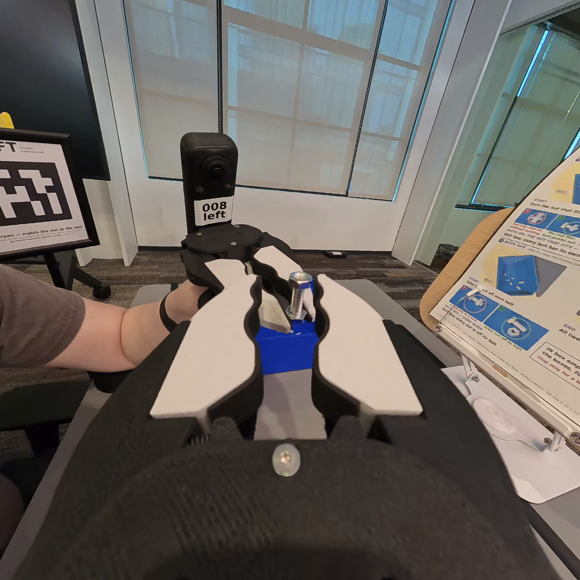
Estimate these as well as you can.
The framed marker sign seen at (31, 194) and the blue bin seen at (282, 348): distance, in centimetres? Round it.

roughly 78 centimetres

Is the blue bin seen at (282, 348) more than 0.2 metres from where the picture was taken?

yep

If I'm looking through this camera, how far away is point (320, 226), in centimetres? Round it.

The camera is 315 centimetres from point (320, 226).

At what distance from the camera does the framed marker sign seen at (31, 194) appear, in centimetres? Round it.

That's 64 centimetres.

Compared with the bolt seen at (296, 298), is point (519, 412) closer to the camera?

nope

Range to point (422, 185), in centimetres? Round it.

That's 309 centimetres.

